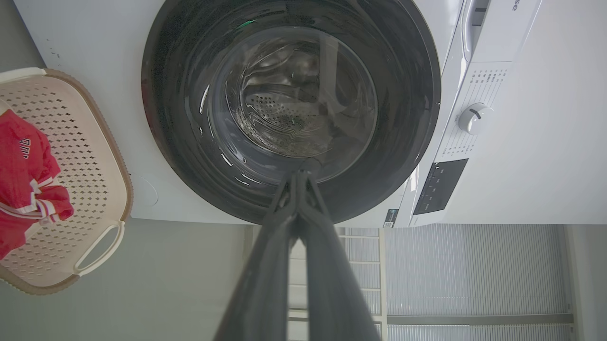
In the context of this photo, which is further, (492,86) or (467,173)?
(467,173)

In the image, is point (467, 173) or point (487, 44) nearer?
point (487, 44)

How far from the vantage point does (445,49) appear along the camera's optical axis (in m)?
0.360

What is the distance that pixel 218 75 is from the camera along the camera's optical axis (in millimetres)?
415

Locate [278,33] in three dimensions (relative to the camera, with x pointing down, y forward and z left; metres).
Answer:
(-0.211, 0.374, 0.037)

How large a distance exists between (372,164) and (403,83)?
15.5cm

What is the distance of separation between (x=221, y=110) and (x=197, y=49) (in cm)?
13.0

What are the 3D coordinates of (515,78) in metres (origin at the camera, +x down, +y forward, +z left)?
(-0.154, 0.401, -0.384)

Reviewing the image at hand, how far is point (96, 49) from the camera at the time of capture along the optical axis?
1.261 feet

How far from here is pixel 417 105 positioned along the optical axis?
374mm

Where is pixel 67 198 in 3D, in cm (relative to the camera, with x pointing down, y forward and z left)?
(5.9, 37.8, 39.7)

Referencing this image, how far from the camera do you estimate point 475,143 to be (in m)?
0.472

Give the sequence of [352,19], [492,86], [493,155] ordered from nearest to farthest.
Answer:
[352,19] < [492,86] < [493,155]

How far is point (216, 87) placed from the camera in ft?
1.415

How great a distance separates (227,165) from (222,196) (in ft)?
0.224

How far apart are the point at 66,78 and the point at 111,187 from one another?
0.225 m

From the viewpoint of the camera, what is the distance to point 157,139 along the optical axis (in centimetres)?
42.6

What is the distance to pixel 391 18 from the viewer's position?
315 millimetres

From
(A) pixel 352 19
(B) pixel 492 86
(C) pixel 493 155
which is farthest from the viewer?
(C) pixel 493 155

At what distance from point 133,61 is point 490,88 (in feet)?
2.064

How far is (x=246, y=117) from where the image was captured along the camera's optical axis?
0.491 m

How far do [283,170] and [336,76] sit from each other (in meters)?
0.230

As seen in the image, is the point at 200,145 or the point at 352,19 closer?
the point at 352,19
